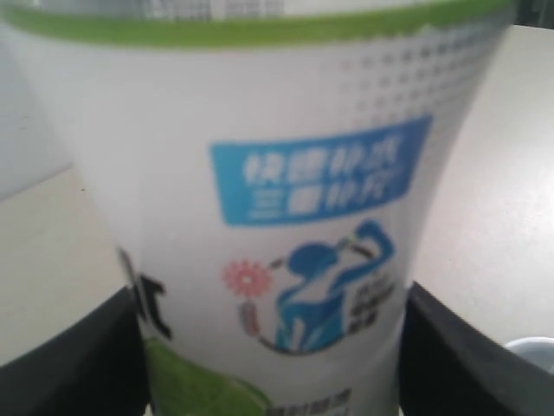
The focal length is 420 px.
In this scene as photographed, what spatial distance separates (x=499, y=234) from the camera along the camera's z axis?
0.746 ft

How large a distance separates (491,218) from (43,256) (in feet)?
0.78

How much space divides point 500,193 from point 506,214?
0.070 feet

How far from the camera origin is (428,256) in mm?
213

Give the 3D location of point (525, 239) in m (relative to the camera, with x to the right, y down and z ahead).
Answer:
(0.130, 0.026, 0.224)

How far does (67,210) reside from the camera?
0.816ft

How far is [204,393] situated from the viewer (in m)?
0.06

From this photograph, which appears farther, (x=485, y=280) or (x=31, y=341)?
(x=485, y=280)

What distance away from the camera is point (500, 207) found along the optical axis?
0.810 ft

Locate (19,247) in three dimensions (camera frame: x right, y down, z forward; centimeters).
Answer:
(-13.2, 3.0, 22.3)

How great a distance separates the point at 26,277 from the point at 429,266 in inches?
7.59

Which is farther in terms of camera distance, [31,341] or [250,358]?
[31,341]

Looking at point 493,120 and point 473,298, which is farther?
point 493,120

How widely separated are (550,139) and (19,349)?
0.35m

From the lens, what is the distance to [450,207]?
0.25m

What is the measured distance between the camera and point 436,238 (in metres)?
0.22

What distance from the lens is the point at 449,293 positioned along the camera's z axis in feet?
0.64
